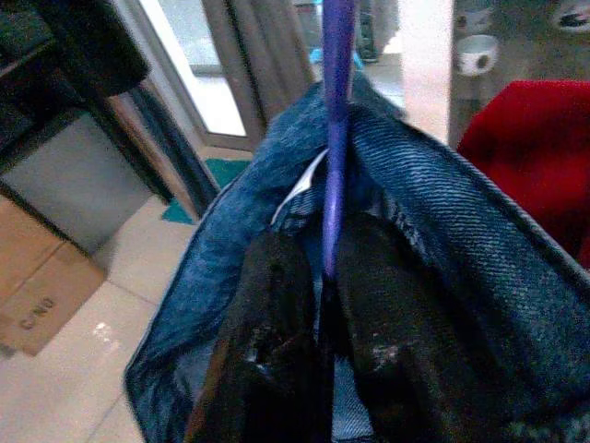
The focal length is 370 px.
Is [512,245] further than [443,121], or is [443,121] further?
[443,121]

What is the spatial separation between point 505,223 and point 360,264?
0.029 metres

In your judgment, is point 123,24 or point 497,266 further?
point 123,24

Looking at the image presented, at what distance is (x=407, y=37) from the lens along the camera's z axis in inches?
17.76

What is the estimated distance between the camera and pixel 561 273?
6.7 cm

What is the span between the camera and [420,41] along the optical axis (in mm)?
447

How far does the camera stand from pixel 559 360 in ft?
0.223

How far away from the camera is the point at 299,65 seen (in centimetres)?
81.8

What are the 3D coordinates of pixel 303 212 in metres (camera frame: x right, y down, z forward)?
(0.002, -0.001, 0.102)

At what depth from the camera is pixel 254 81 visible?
2.975 ft

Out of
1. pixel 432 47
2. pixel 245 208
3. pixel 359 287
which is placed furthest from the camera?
pixel 432 47

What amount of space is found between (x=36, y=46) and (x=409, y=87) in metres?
0.946

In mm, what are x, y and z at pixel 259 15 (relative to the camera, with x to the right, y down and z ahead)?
(-77, -414, 771)

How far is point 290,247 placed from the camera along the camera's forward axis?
0.280ft

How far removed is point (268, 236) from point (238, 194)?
2.6cm

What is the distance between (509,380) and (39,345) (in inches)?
55.51

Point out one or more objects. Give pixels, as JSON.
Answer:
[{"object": "purple hanger", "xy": [338, 110]}]

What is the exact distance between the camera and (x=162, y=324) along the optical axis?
0.121 m
